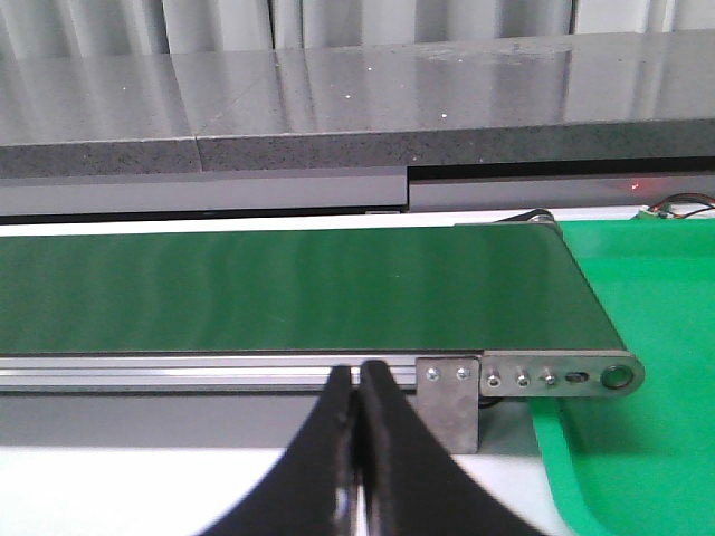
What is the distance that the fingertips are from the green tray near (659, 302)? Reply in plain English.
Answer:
It's 39.7cm.
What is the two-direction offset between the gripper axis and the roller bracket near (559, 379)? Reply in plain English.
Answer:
The in-plane displacement from the gripper axis to the roller bracket near (559, 379) amounts to 10.2cm right and 8.9cm down.
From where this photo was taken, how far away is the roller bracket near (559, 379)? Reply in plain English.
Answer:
I'd say 28.6cm.
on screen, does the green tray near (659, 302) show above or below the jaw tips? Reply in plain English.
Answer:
In the photo, the green tray near (659, 302) is above the jaw tips.
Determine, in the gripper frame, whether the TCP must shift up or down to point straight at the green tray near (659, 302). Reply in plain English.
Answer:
In the end effector's frame, pointing straight at the green tray near (659, 302) requires the gripper to move down.
